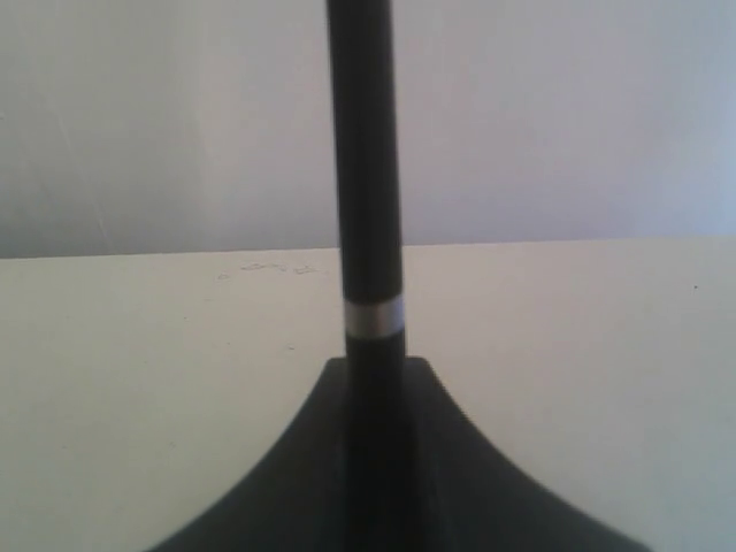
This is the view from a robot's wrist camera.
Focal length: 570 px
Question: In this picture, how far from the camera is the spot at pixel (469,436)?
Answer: Around 9.0 cm.

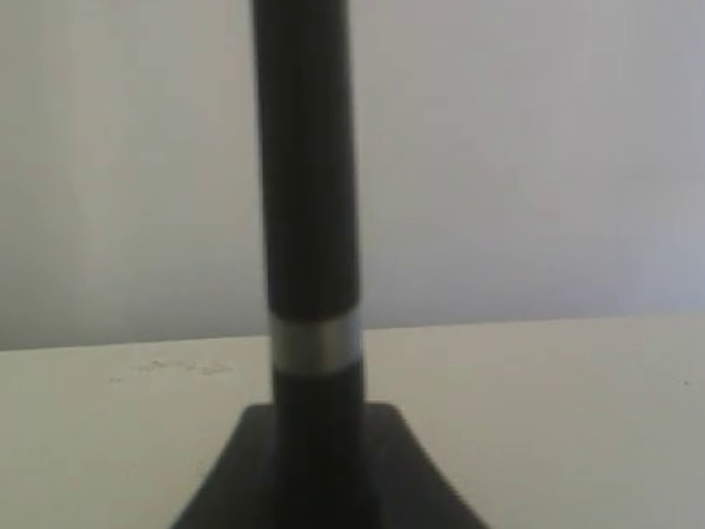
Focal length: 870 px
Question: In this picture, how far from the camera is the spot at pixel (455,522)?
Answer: Around 9.2 cm.

